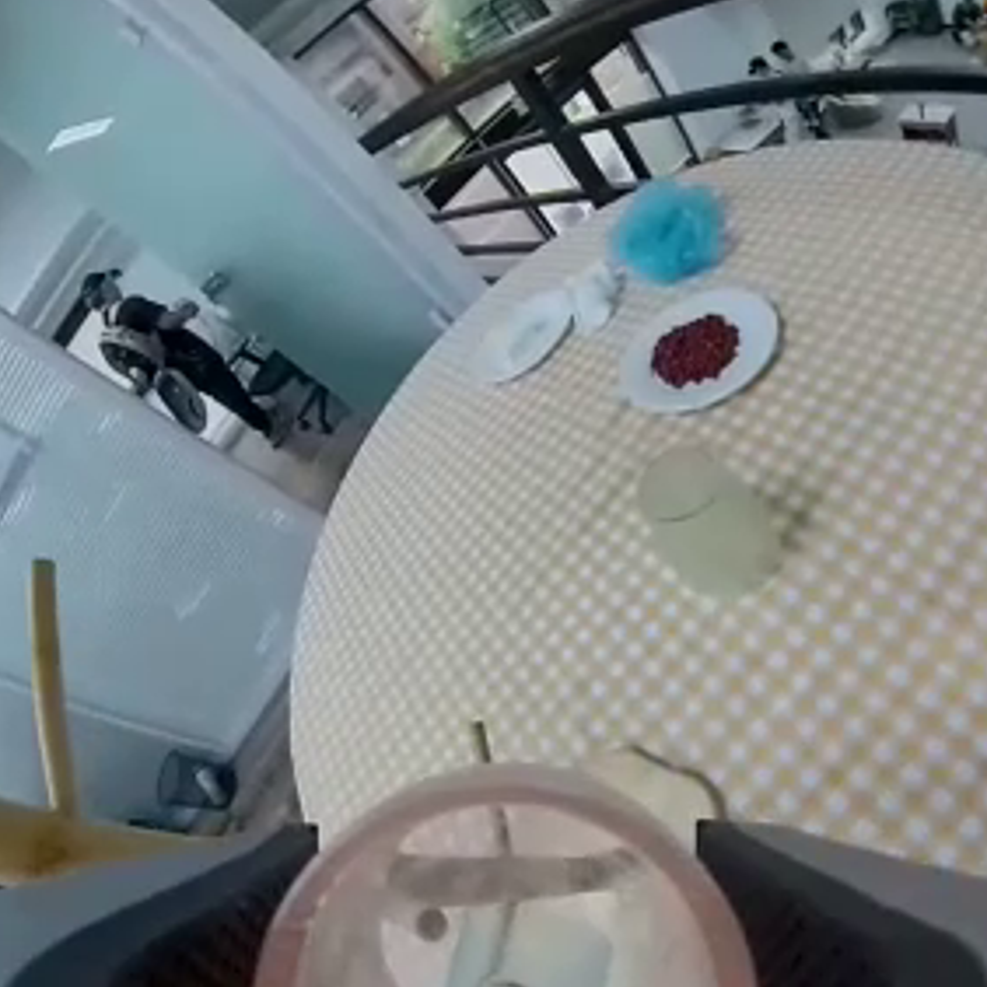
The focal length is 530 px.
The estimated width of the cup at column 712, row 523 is 69 mm.
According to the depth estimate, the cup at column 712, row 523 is 296 mm from the camera.
